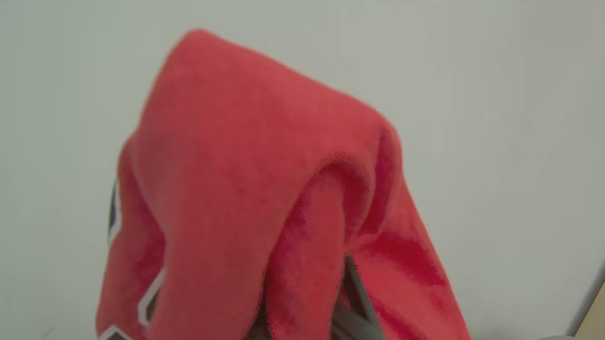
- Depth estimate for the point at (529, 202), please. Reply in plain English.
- About 586 mm.
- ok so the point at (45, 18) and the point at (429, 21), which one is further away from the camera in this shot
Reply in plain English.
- The point at (429, 21), I'd say.
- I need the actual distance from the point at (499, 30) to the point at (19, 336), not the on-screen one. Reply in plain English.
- About 574 mm.
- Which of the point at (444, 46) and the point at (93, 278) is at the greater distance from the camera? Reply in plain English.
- Probably the point at (444, 46).
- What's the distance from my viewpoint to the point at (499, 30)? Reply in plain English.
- About 471 mm.
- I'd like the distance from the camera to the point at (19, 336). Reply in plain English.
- It's roughly 342 mm from the lens.
